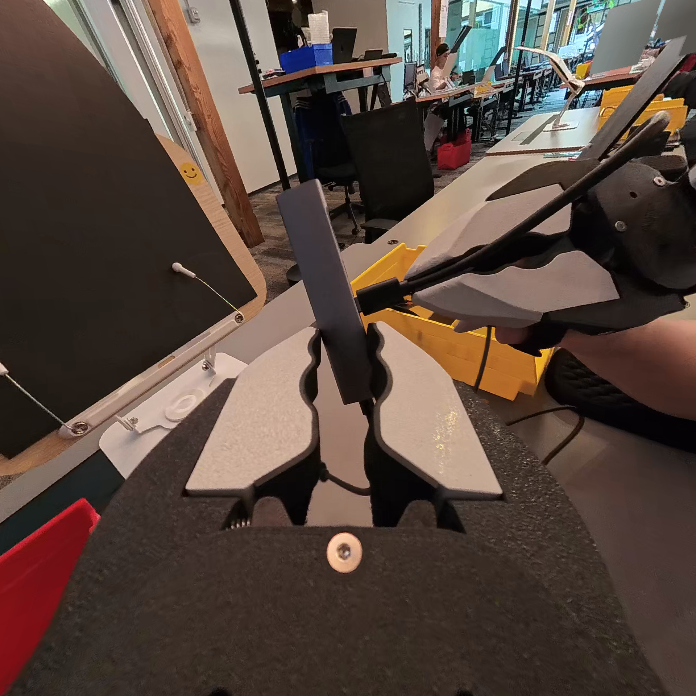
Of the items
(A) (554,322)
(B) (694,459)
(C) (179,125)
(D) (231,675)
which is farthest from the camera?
(C) (179,125)

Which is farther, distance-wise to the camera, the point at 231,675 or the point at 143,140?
the point at 143,140

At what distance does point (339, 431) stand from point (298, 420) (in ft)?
1.067

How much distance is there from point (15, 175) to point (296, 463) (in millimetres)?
393

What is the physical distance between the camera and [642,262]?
0.135 metres

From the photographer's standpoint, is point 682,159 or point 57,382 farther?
point 682,159

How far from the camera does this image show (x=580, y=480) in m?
0.303

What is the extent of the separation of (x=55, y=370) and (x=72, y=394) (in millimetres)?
26

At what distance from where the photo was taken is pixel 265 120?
1645mm

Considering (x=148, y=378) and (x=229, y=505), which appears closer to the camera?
(x=229, y=505)

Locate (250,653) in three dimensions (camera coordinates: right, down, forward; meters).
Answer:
(-0.013, 0.041, 0.039)

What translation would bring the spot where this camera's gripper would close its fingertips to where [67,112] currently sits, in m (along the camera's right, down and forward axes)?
(-0.279, -0.226, 0.147)

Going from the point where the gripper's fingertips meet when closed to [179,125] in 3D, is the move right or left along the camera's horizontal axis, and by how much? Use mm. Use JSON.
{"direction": "left", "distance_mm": 2130}

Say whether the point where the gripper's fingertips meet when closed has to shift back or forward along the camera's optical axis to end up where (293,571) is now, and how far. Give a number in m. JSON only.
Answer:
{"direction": "back", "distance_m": 0.097}

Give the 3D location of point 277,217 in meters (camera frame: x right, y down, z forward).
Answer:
(-0.899, -1.670, 3.741)

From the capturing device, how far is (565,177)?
14.8 cm

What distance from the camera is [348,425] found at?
0.396 meters

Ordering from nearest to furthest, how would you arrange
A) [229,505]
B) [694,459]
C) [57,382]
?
[229,505], [57,382], [694,459]

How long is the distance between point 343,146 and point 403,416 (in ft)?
11.078

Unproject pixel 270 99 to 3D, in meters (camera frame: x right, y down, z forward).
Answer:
(-1.234, -3.937, 4.633)

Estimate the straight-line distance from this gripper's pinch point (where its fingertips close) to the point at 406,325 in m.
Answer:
0.276

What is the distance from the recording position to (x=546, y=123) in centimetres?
189.0

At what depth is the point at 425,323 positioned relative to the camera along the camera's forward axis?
38.2cm

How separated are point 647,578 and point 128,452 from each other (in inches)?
22.99

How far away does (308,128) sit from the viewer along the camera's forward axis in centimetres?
263.6

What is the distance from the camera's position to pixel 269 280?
2405 millimetres
